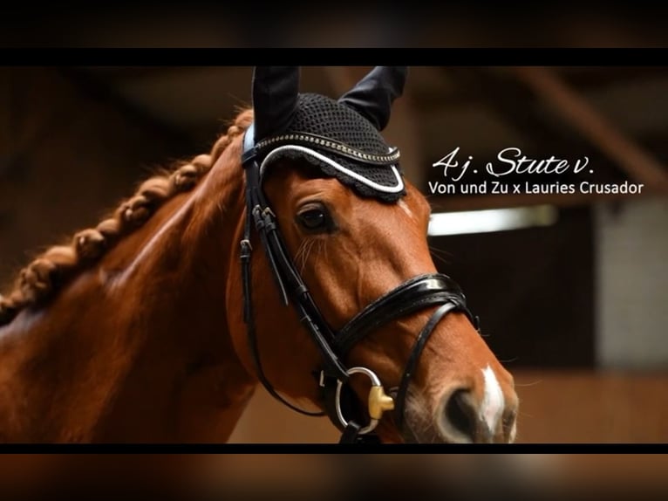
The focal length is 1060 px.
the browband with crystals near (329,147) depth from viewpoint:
1.3 m
